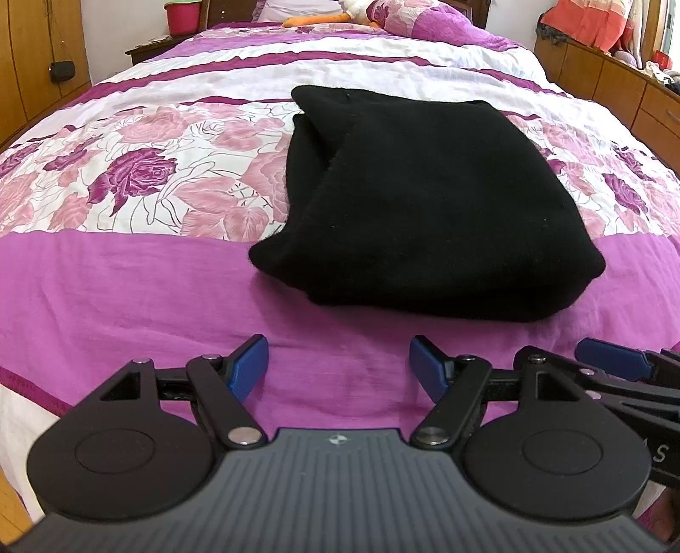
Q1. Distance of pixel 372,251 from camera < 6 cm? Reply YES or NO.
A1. NO

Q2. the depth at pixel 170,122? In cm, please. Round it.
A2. 31 cm

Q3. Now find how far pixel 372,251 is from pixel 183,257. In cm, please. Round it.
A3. 12 cm

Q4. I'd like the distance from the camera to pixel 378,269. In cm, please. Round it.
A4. 15 cm

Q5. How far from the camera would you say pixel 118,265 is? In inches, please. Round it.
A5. 7 in

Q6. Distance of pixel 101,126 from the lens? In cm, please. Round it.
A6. 33 cm

